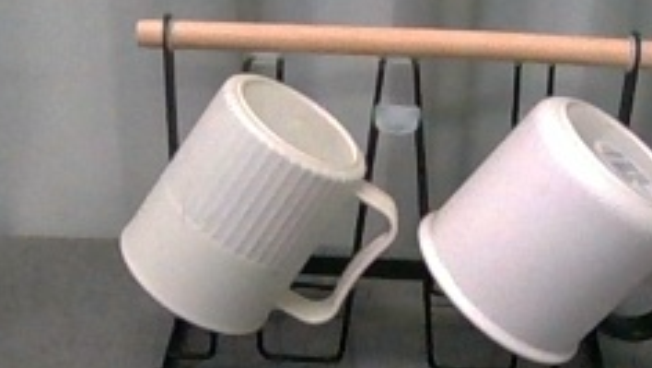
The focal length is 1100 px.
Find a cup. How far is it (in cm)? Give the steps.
Location: (233, 219)
Opposite edges: (196, 322), (336, 119)
Apparent span = √((336 − 196)² + (322 − 119)²) = 247 px
Real span ≈ 11.6 cm
Depth = focal length × real span ÷ apparent span = 1100 × 11.6 ÷ 247 = 51.7 cm
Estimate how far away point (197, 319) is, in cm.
50.5
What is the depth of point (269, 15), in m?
0.649
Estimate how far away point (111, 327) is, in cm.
61.9
